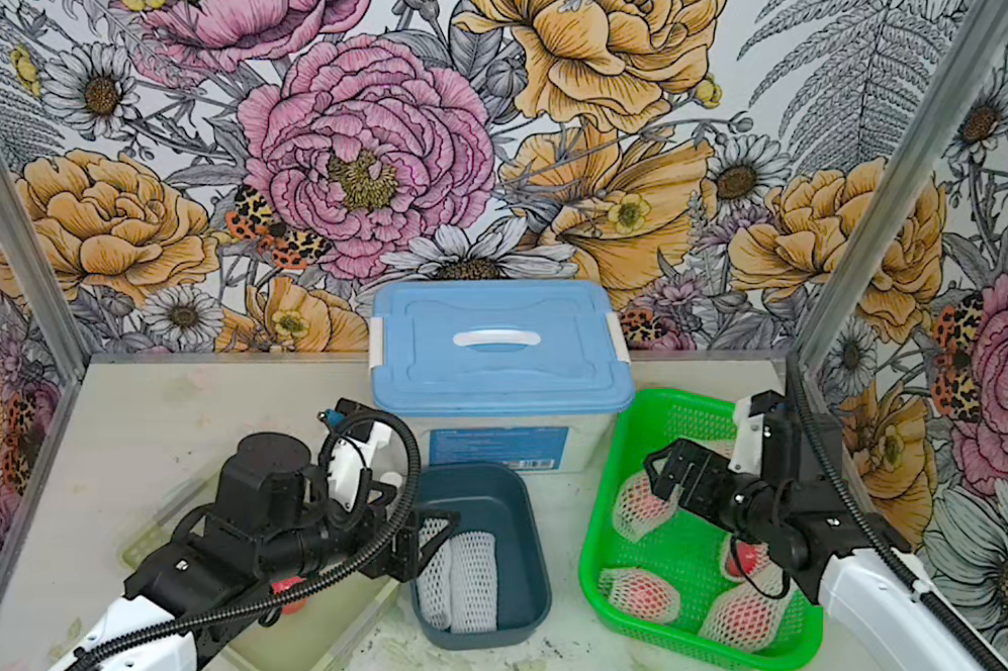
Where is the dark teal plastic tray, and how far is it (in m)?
(494, 500), 1.046 m
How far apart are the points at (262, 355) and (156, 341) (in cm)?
17.5
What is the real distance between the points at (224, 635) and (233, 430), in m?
0.63
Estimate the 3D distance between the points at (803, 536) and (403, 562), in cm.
32.5
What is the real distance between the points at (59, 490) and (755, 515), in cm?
89.3
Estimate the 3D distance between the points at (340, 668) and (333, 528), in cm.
33.0
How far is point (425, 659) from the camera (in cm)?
91.7
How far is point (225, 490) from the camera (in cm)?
57.1
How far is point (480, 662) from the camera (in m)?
0.92
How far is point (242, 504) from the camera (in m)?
0.57
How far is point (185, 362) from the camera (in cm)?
127.8
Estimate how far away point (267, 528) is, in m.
0.59
